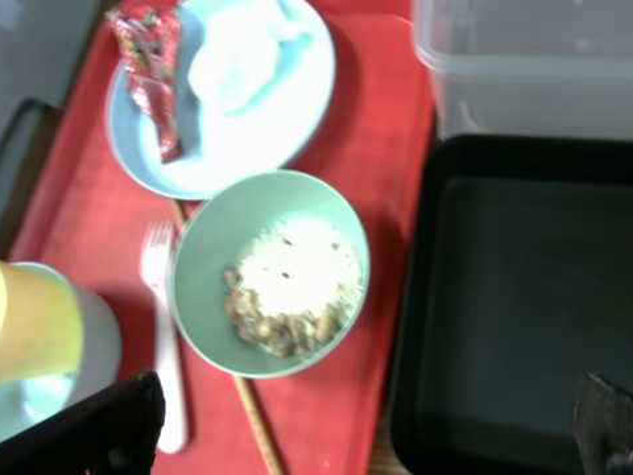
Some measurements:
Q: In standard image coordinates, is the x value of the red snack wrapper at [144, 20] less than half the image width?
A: yes
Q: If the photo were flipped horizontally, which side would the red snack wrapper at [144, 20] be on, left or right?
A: right
